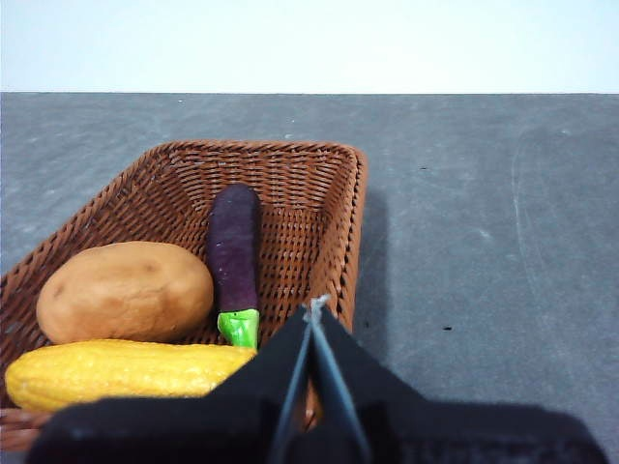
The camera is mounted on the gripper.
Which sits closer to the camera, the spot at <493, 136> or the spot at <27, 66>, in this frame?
the spot at <493, 136>
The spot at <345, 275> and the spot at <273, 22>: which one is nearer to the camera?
the spot at <345, 275>
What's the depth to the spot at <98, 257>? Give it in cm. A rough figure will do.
about 24 cm
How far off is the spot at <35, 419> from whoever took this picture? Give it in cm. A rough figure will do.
about 17 cm
